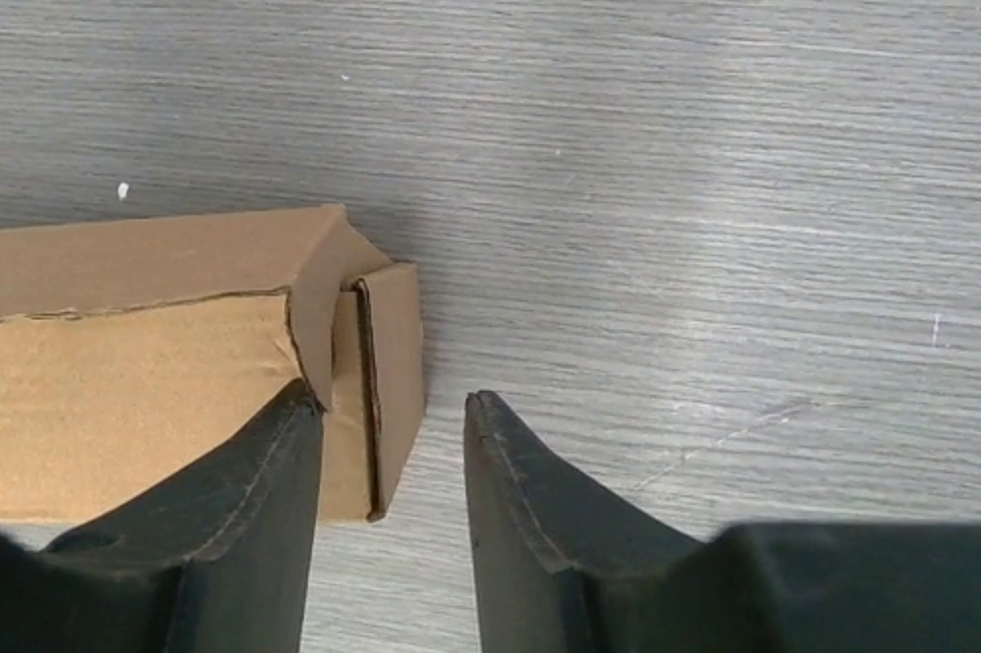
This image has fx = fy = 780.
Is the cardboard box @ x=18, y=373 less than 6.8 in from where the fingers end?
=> yes
